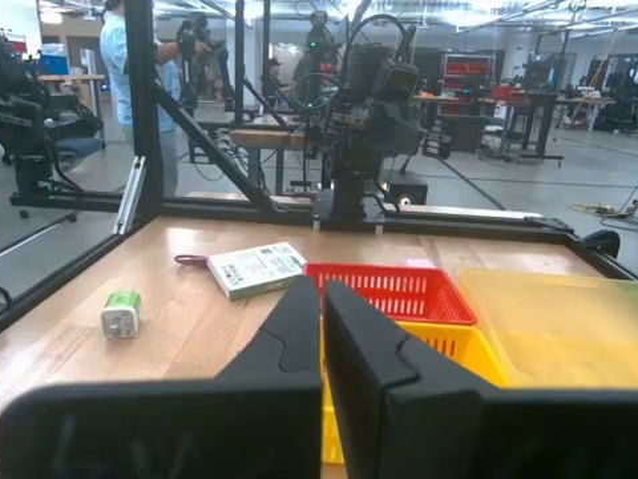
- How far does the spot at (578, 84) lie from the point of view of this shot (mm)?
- Estimated at 4323 mm.
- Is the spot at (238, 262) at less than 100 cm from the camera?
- Yes.
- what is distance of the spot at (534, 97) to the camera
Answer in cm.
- Somewhere near 415.9 cm.
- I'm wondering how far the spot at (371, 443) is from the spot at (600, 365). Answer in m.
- Just about 0.454 m.
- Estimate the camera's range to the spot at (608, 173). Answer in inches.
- Approximately 170.0 in.
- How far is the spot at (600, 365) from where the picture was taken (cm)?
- About 43.2 cm from the camera.
